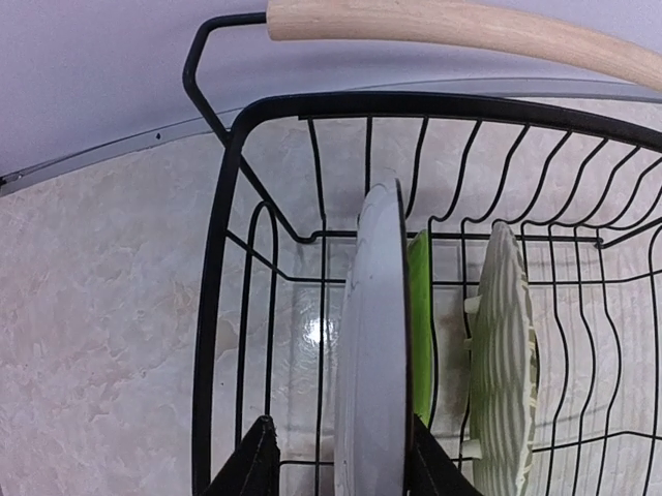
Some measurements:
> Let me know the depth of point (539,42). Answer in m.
~0.102 m
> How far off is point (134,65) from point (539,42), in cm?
~30.0 cm
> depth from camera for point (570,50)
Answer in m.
~0.102 m
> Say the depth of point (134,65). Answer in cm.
~25.5 cm
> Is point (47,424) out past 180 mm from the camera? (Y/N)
Y
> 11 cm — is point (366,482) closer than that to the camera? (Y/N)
Y
